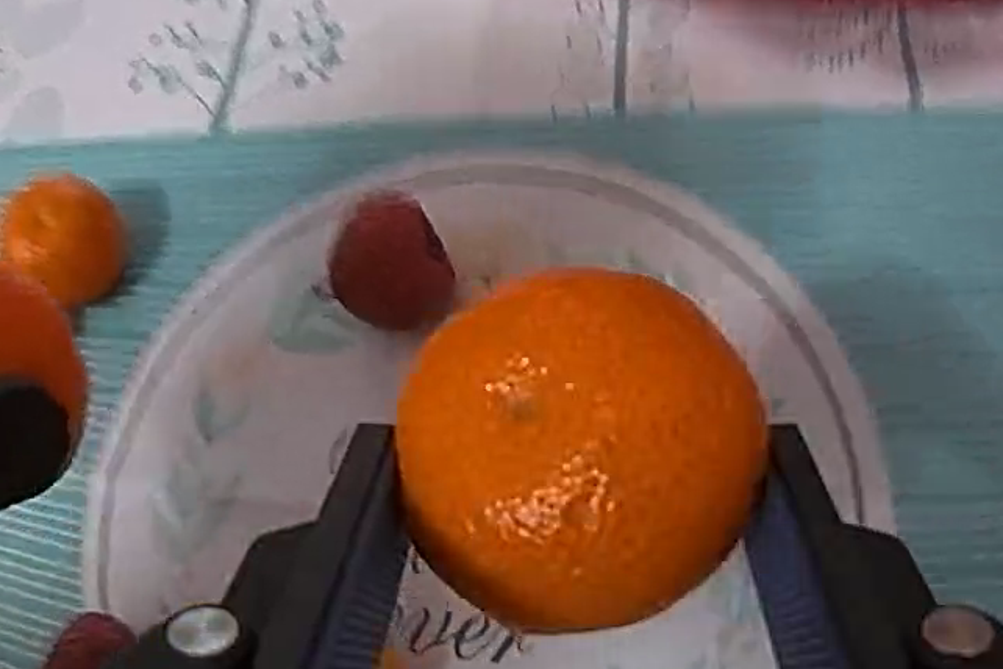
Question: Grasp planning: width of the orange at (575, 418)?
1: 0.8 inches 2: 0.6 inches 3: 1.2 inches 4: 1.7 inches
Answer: 4

